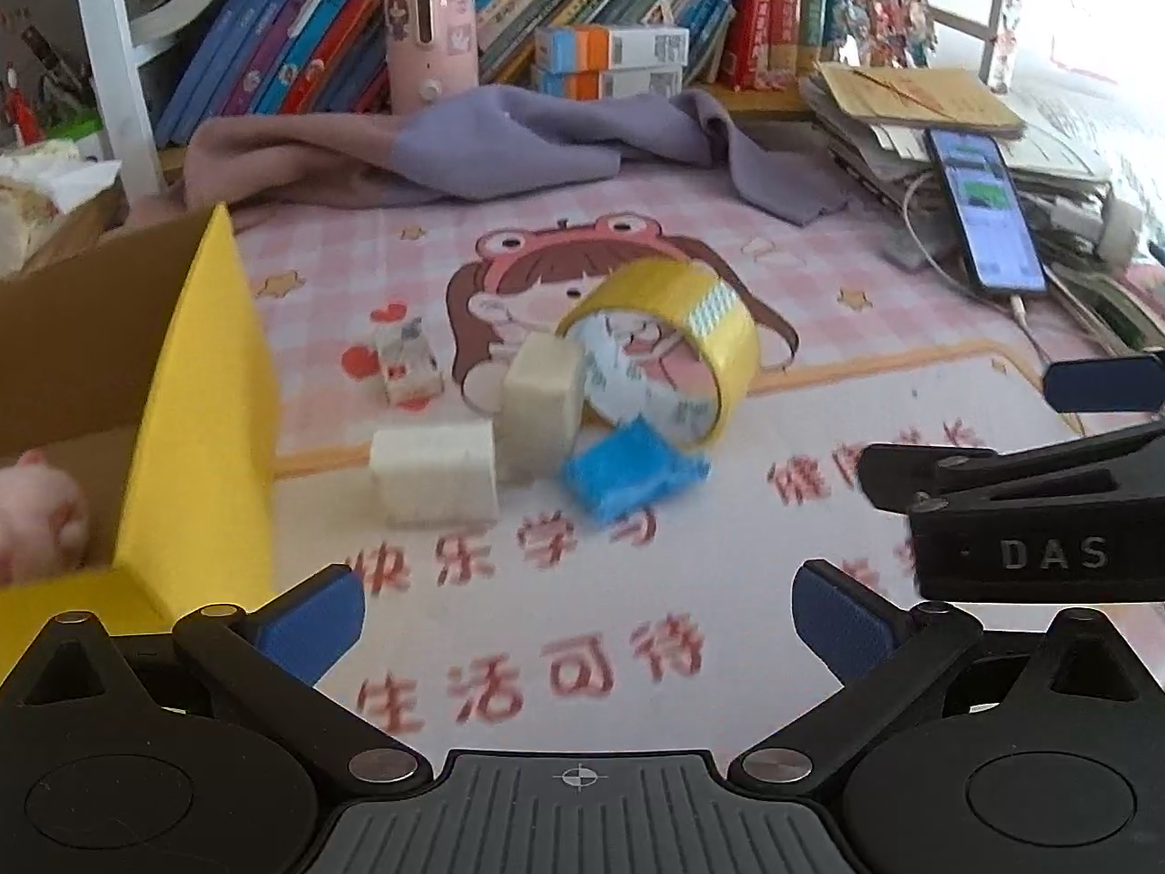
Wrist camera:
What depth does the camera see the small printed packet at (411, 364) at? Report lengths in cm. 35.3 centimeters
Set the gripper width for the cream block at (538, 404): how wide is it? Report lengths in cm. 3.6 centimeters
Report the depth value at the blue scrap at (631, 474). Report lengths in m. 0.295 meters
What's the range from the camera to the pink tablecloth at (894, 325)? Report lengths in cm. 41.5 centimeters
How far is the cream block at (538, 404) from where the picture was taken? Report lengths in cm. 28.7 centimeters
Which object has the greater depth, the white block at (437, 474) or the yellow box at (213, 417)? The white block
